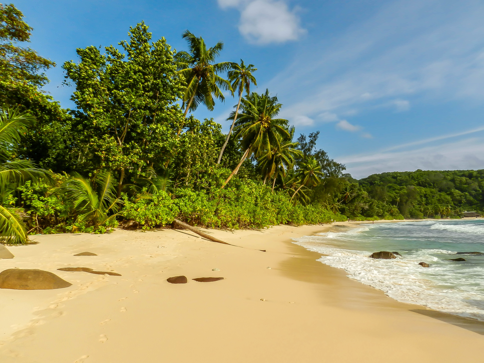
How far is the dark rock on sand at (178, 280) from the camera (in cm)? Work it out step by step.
Endpoints: (166, 280), (187, 279)
Physical size: about 37.7 cm
Size in the image = sqrt((187 - 166)^2 + (280 - 279)^2) = 21 px
Focal length: about 230 px
Depth = focal length * physical size / size in the image = 230 * 37.7 / 21 = 412.9 cm
